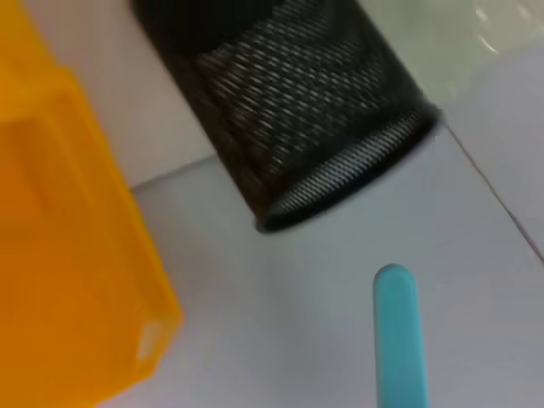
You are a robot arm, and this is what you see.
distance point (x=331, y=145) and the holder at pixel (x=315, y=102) Around 0.015 m.
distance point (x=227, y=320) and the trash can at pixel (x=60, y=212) Around 0.131 m.
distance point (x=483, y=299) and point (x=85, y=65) Around 0.339 m.
